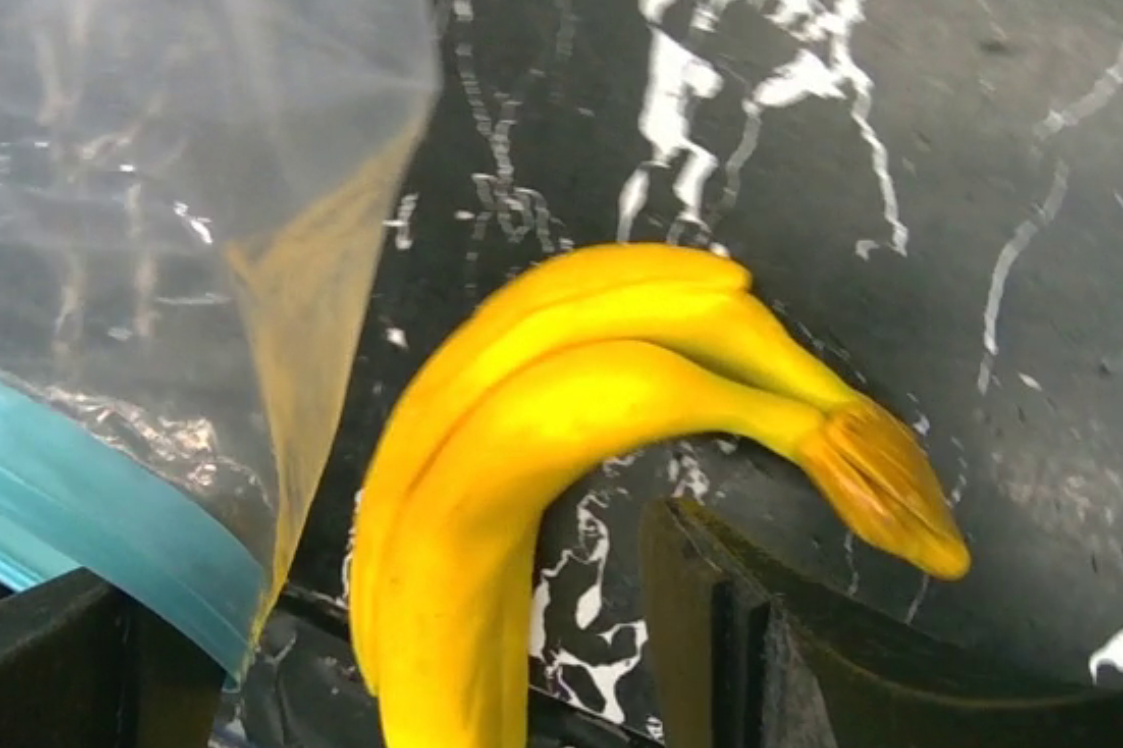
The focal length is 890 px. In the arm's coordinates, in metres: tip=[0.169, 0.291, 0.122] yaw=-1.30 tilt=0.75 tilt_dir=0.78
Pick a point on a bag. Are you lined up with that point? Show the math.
Bag: at (19, 149)
Where the gripper would land if it went straight down: (538, 446)
Offset right in the picture ≈ -0.199 m
Offset up in the picture ≈ 0.068 m
Picture right, in the arm's axes = (cos(yaw), sin(yaw)) = (cos(-1.30), sin(-1.30)) = (0.267, -0.964)
Picture up, in the arm's axes = (-sin(yaw), cos(yaw)) = (0.964, 0.267)
Move = offset right · picture right + offset up · picture up = -0.199 · (0.267, -0.964) + 0.068 · (0.964, 0.267) = (0.012, 0.210) m
New position = tip + move = (0.169, 0.291) + (0.012, 0.210) = (0.181, 0.501) m
Length of the move = √(0.012² + 0.210²) = 0.210 m
Lined up (within 0.02 m)? 0.210 ≥ 0.02, so no
